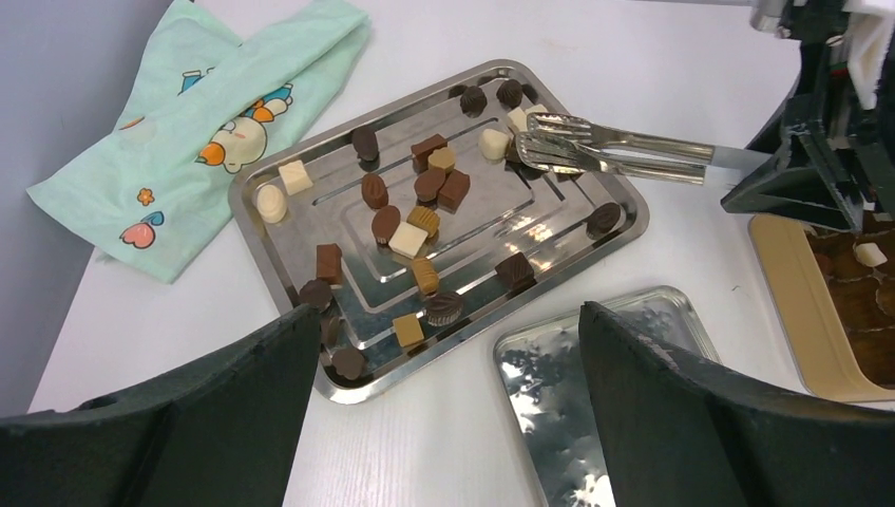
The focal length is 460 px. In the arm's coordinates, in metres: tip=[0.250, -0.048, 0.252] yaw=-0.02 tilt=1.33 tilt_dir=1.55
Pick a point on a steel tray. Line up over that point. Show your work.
Steel tray: at (524, 210)
Spot straight below the gripper: (447, 408)
Offset right in the picture: about 0.073 m
Offset up in the picture: about 0.184 m
Picture right, in the arm's axes = (cos(yaw), sin(yaw)) = (cos(-0.02), sin(-0.02)) = (1.000, -0.020)
Picture up, in the arm's axes = (-sin(yaw), cos(yaw)) = (0.020, 1.000)
Move = offset right * picture right + offset up * picture up = 0.073 * (1.000, -0.020) + 0.184 * (0.020, 1.000) = (0.077, 0.183) m
New position = tip + move = (0.250, -0.048) + (0.077, 0.183) = (0.327, 0.135) m
Length of the move = sqrt(0.077^2 + 0.183^2) = 0.199 m
Lined up already (within 0.02 m)? 0.199 >= 0.02, so no
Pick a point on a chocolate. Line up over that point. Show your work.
Chocolate: at (374, 192)
Spot straight below the gripper: (447, 408)
Offset right in the picture: about -0.071 m
Offset up in the picture: about 0.193 m
Picture right, in the arm's axes = (cos(yaw), sin(yaw)) = (cos(-0.02), sin(-0.02)) = (1.000, -0.020)
Picture up, in the arm's axes = (-sin(yaw), cos(yaw)) = (0.020, 1.000)
Move = offset right * picture right + offset up * picture up = -0.071 * (1.000, -0.020) + 0.193 * (0.020, 1.000) = (-0.067, 0.194) m
New position = tip + move = (0.250, -0.048) + (-0.067, 0.194) = (0.183, 0.146) m
Length of the move = sqrt((-0.067)^2 + 0.194^2) = 0.205 m
Lined up already (within 0.02 m)? 0.205 >= 0.02, so no
